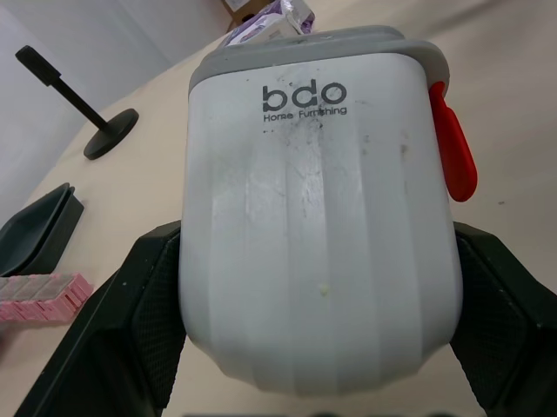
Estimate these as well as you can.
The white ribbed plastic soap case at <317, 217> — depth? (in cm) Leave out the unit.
6.9
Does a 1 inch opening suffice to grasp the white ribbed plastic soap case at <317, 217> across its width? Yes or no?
no
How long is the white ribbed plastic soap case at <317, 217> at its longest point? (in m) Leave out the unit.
0.082
